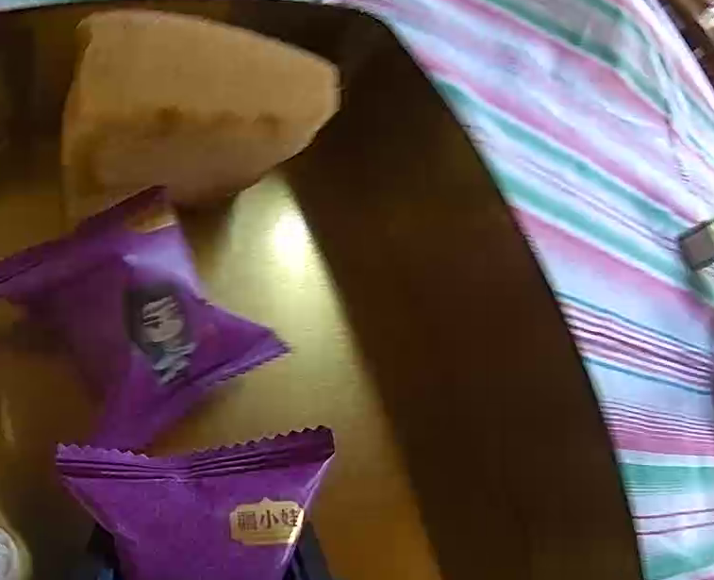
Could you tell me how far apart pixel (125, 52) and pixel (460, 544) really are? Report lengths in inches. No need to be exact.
Around 7 in
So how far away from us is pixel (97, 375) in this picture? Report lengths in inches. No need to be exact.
Around 5 in
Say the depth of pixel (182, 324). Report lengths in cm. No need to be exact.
Around 12 cm
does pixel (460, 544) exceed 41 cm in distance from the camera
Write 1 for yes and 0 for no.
0
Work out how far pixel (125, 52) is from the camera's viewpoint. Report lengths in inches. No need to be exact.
Around 5 in
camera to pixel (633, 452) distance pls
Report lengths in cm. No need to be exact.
Around 25 cm
